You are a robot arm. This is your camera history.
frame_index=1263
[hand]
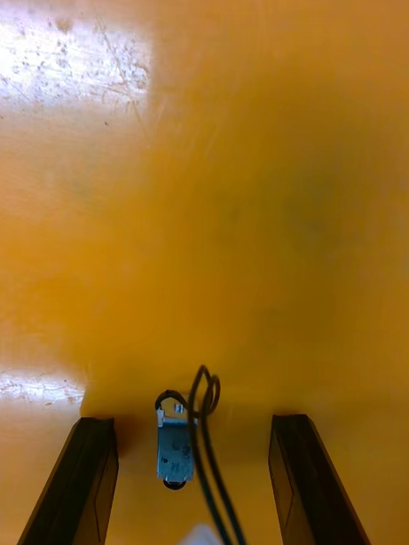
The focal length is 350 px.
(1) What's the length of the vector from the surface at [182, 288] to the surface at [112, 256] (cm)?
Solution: Approx. 2 centimeters
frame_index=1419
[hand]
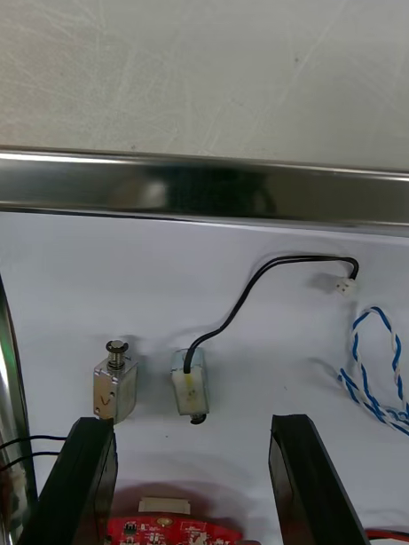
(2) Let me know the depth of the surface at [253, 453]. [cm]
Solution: Approx. 14 centimeters
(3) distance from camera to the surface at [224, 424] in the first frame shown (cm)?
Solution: Approx. 10 centimeters
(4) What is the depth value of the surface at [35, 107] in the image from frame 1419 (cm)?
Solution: Approx. 9 centimeters
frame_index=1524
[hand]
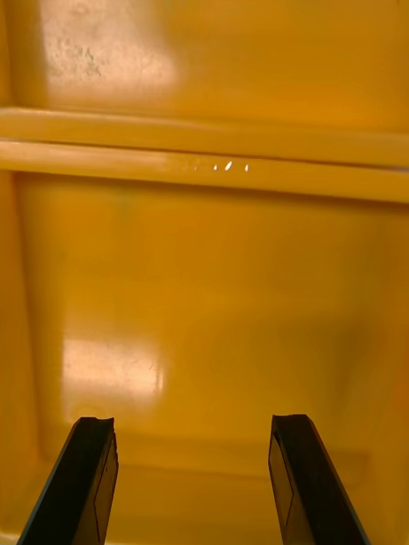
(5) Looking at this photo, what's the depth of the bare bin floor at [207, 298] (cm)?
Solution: Approx. 27 centimeters
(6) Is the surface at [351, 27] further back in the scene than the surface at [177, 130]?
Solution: Yes
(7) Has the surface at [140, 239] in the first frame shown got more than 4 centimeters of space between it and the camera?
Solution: Yes
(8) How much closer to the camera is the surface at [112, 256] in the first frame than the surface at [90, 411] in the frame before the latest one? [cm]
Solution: 5 centimeters
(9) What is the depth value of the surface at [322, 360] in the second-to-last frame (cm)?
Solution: Approx. 13 centimeters
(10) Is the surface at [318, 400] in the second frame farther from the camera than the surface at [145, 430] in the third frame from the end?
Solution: Yes
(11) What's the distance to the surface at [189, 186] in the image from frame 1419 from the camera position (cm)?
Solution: Approx. 7 centimeters
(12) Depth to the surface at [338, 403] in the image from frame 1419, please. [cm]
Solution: Approx. 13 centimeters
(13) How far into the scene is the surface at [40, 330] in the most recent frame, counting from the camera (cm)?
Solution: Approx. 28 centimeters
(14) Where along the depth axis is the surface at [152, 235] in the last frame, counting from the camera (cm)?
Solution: Approx. 25 centimeters
